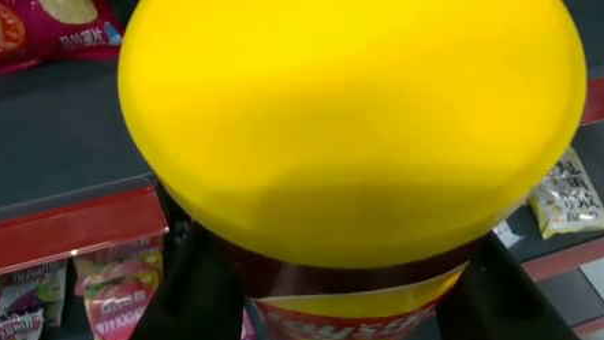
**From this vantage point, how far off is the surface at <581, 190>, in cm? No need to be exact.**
80

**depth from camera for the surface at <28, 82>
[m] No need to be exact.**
0.42

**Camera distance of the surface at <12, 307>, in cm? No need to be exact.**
68

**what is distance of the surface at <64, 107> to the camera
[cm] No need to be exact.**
39

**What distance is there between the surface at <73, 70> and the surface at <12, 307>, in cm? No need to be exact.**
47

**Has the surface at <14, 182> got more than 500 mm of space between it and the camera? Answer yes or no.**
No

